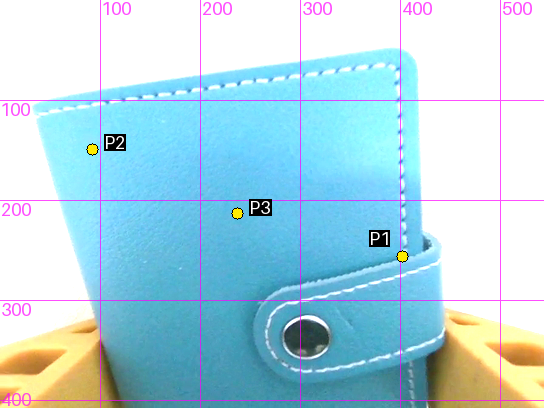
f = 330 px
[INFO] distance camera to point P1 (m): 0.067
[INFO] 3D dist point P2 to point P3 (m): 0.029
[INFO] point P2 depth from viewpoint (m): 0.061
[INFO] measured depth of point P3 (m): 0.063
